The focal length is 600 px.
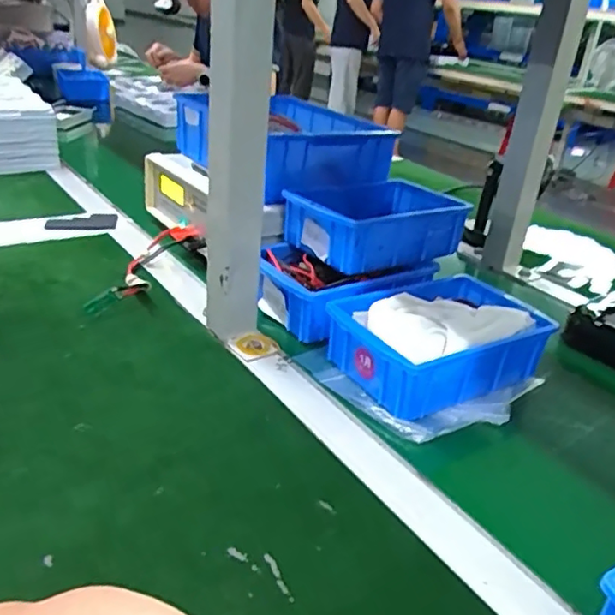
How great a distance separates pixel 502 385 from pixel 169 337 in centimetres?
34.3

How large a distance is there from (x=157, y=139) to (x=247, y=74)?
3.536 ft

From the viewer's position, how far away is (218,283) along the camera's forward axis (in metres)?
0.596

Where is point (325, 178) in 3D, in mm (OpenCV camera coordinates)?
(21, -158, 730)

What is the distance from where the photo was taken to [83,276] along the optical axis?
71.5 centimetres

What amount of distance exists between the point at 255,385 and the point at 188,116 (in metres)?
0.425

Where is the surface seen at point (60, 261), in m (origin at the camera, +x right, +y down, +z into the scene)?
(-0.302, -0.056, 0.730)

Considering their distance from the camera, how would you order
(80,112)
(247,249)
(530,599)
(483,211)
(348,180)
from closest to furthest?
(530,599)
(247,249)
(348,180)
(483,211)
(80,112)

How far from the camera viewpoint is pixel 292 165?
0.693 meters

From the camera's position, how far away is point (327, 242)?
25.16 inches

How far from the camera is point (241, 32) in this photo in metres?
0.485

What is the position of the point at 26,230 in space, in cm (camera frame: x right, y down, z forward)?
(-39.1, -10.7, 83.2)

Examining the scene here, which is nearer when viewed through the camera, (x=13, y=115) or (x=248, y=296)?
(x=248, y=296)

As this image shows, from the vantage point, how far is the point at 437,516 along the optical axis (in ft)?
1.435

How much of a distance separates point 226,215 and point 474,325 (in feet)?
0.877

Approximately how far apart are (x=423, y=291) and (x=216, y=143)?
265 mm

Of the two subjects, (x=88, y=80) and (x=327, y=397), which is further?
(x=88, y=80)

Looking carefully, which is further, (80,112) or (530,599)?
(80,112)

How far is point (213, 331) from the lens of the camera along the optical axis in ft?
2.051

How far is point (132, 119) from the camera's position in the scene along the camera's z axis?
1452mm

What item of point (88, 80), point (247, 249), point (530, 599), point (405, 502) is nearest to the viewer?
point (530, 599)

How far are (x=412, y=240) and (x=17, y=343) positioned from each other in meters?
0.425

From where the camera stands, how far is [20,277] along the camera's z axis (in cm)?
69.9
